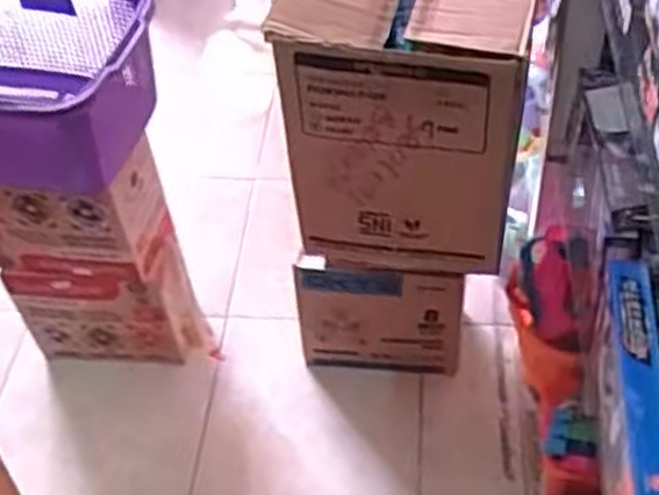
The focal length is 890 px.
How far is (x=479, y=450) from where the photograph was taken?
5.115 ft

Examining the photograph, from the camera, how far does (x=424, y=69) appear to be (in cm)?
90.4

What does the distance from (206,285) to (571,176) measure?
2.743 ft

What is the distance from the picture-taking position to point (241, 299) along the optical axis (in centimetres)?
180.6

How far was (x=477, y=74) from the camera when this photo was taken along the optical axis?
89.2 centimetres

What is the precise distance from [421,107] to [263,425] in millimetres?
847

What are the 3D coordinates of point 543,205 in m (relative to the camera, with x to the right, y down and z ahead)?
(0.336, -0.066, 1.369)

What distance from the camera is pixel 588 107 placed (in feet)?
3.814

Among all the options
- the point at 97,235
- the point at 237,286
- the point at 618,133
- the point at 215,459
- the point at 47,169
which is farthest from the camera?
the point at 237,286

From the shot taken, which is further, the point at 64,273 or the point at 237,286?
the point at 237,286

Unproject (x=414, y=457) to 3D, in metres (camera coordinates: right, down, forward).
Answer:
(0.151, 0.366, 1.583)

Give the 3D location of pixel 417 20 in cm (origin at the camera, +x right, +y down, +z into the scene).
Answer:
(9.7, -24.9, 95.3)

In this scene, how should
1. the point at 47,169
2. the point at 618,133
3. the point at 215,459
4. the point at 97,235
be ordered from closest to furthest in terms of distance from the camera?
1. the point at 618,133
2. the point at 47,169
3. the point at 97,235
4. the point at 215,459

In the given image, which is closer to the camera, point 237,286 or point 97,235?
point 97,235

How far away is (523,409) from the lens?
1569 mm

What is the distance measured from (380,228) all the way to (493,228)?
0.140m

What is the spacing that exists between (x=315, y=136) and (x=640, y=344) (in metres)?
0.430

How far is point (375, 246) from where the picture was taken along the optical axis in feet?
3.745

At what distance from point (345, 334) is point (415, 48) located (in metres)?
0.796

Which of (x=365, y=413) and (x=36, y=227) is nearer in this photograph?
(x=36, y=227)

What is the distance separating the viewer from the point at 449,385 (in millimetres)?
1768

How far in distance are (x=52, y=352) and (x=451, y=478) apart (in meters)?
0.751

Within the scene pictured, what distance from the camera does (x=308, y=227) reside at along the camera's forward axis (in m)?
1.154
